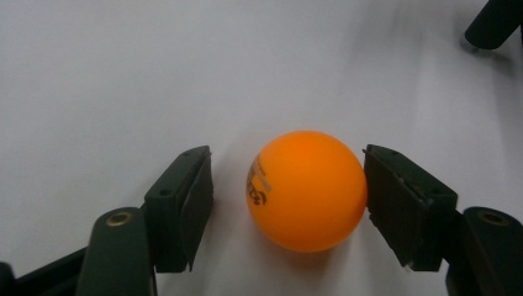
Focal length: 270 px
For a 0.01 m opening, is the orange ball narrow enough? No
